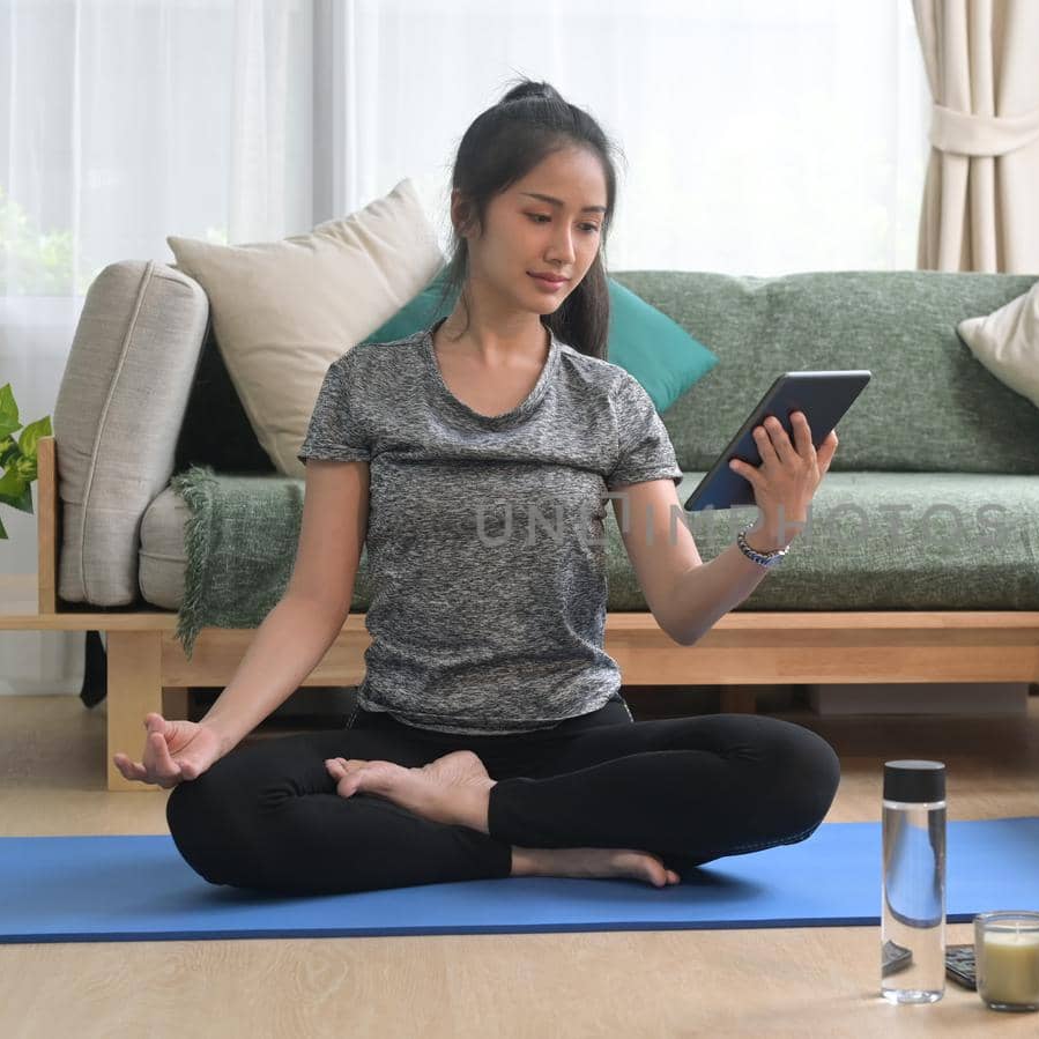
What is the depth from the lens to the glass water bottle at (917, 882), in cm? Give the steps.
Opposite edges: (914, 759), (913, 1004)
Real size across the view ~ 20.3 cm
Size in the image = sqrt((914 - 913)**2 + (1004 - 759)**2) = 245 px
Focal length ~ 1790 px
Depth = focal length * real size / size in the image = 1790 * 20.3 / 245 = 148.3 cm
